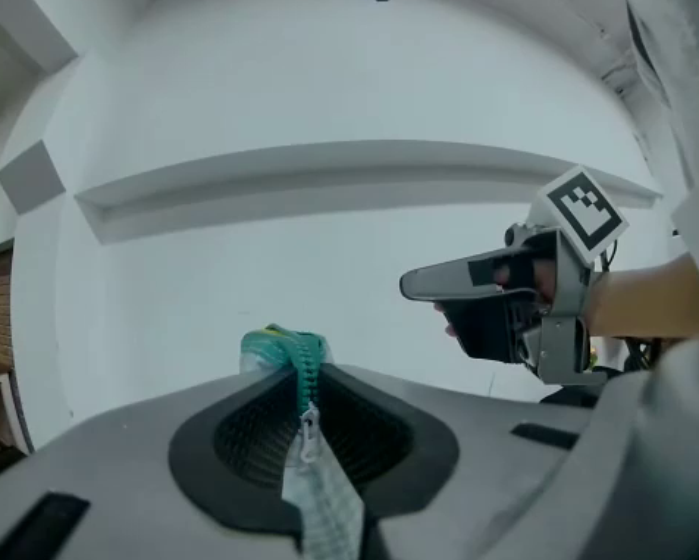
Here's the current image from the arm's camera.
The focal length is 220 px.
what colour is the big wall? The wall is white.
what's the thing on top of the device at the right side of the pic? It's a white cube with a black and white square marker on it.
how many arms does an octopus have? Eight arms
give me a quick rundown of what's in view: A gripper at the bottom of the frame is holding a fabric item with a zip, in front of a plain white wall with a long recess in it. On the right, someone's hand is in a second gripper-like device with a black and white marker cube on top.
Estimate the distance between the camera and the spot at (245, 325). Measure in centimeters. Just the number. 62
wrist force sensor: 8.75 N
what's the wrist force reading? 8.75 N
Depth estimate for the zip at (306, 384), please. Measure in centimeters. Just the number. 10
